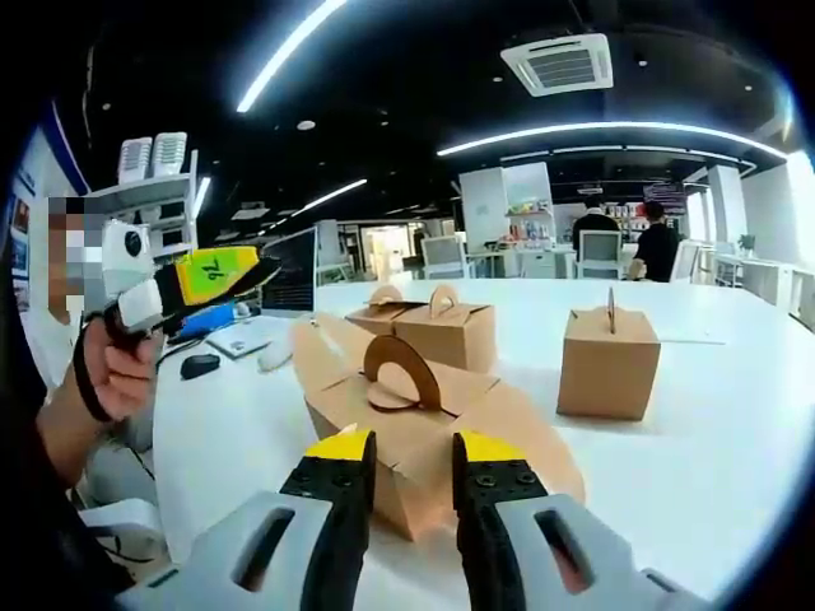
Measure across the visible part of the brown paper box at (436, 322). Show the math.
True size: about 19.2 cm
Edge pixels: (375, 293), (496, 350)
Apparent size = sqrt((496 - 375)^2 + (350 - 293)^2) = 134 px
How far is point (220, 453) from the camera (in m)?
0.200
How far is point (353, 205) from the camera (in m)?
5.215
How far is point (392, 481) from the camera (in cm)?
10.5
